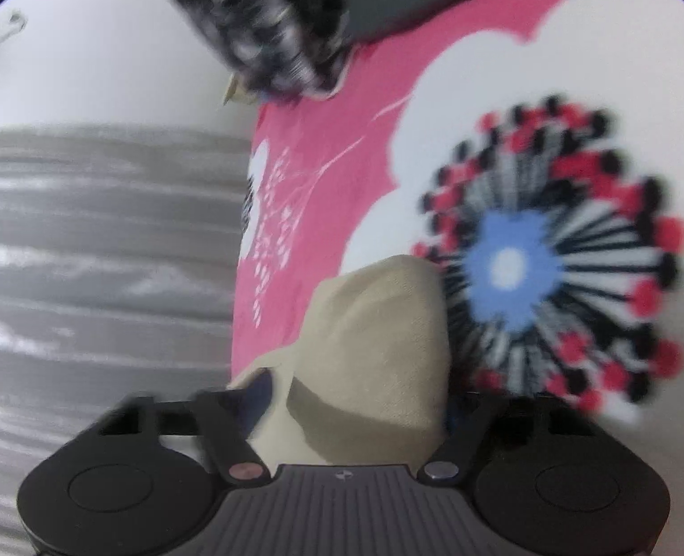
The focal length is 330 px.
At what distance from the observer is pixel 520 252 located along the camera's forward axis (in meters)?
0.091

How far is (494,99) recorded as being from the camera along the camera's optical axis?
0.333ft

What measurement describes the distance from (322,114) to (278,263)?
136 millimetres

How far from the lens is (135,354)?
3.323 ft

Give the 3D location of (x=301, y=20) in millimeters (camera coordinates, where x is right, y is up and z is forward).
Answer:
(-38, 237, 237)

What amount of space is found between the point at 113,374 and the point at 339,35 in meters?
1.224

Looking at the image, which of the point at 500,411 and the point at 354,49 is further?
the point at 354,49

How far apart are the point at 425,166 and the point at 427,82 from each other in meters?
0.047

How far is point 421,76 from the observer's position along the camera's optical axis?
0.463ft

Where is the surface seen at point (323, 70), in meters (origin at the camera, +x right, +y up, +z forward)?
(-0.018, 0.193, 0.268)

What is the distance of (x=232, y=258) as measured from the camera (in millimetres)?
1225

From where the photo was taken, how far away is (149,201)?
1.066m

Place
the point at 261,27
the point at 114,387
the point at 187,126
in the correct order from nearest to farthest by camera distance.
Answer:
the point at 261,27 < the point at 114,387 < the point at 187,126

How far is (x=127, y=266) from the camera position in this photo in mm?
1019

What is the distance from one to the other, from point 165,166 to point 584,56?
52.36 inches

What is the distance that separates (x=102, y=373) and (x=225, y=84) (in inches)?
48.55

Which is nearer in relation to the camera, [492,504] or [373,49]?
[492,504]

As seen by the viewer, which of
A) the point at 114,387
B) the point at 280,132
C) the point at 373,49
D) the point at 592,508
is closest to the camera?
the point at 592,508

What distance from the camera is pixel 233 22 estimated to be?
24.9 cm

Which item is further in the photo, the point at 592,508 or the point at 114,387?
the point at 114,387

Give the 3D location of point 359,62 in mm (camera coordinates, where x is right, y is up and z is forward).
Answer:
(12, 160, 212)

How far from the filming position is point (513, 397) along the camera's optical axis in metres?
0.083

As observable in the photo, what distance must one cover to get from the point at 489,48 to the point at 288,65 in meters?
0.225
